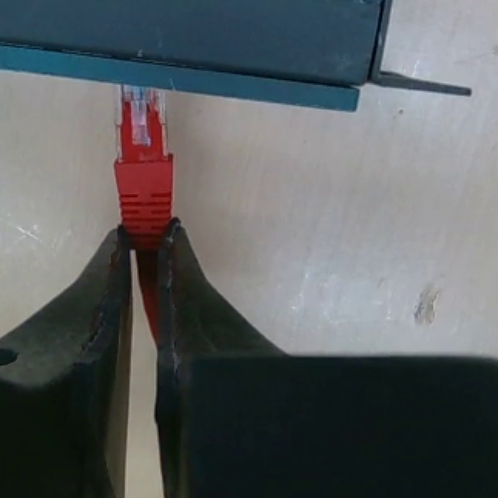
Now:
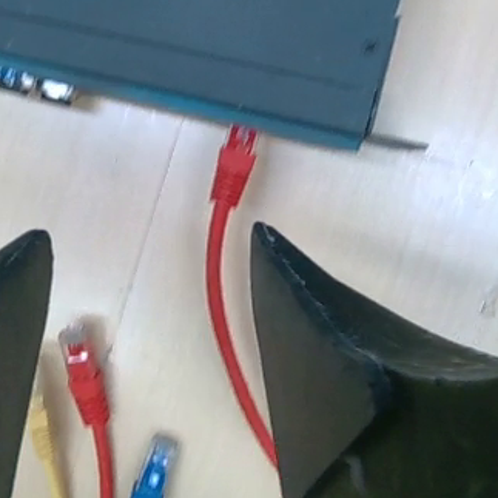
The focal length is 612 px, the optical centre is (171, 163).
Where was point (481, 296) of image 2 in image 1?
[412, 307]
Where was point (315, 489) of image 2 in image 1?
on the gripper
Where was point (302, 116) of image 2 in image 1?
moved
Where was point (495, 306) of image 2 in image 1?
[430, 317]
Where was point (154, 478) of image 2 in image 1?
out of view
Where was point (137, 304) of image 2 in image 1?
out of view
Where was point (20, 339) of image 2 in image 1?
on the gripper
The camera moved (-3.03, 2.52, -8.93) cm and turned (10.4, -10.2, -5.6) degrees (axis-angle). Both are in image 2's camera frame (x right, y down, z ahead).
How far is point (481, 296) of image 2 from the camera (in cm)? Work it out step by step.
Match in image 1: (412, 307)
Lens distortion: small
Corrected for the turn = (412, 307) rotated by (-10.4, 10.2, 5.6) degrees = (548, 485)
Shift in y = 485 - 296 = 189 px
Pixels from centre = 485 - 163 = 322 px
Depth = (focal length · move down - pixels from centre · move ahead) / shift = (612 · 2.52 - 322 · (-8.93)) / 189 = (1542.24 - (-2875.46)) / 189 = 4417.7 / 189 = 23.4 cm
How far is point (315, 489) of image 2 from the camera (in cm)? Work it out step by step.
Match in image 1: it moves with the camera, so can't triangulate
Estimated depth ≈ 8.6 cm
